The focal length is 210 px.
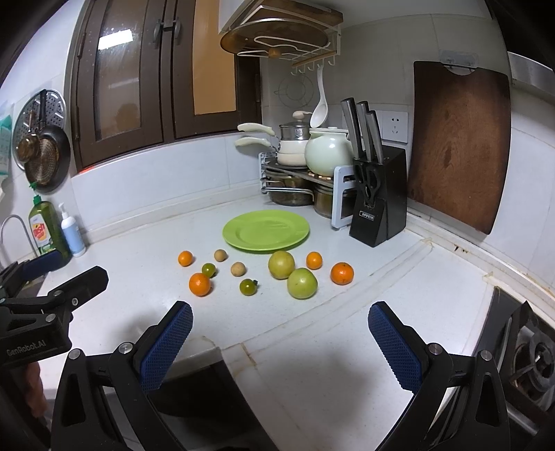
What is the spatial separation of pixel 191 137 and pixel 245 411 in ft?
2.655

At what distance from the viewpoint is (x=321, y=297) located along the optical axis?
1.136ft

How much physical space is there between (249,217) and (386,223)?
1.219 feet

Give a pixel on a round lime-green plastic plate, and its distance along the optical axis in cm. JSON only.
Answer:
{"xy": [266, 229], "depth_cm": 56.3}

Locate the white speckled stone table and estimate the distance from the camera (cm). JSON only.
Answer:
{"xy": [347, 312], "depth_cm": 31.4}

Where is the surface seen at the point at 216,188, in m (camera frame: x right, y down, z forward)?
(-0.237, -0.182, 0.755)

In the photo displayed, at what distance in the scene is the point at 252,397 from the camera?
0.658 feet

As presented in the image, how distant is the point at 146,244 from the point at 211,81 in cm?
63.5

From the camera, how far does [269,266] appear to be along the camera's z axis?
0.387 m

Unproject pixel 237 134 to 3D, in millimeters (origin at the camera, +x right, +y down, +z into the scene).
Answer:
(-159, -379, 710)

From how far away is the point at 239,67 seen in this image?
2.087 feet

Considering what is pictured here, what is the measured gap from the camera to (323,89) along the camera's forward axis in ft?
1.748

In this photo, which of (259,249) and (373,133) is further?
(259,249)

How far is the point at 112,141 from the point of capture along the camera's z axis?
0.519 m

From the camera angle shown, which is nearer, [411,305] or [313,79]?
[411,305]

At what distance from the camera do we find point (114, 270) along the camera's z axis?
1.360ft

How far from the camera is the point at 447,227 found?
17.54 inches

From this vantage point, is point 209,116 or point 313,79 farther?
point 209,116

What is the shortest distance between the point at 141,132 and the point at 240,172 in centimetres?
41.4
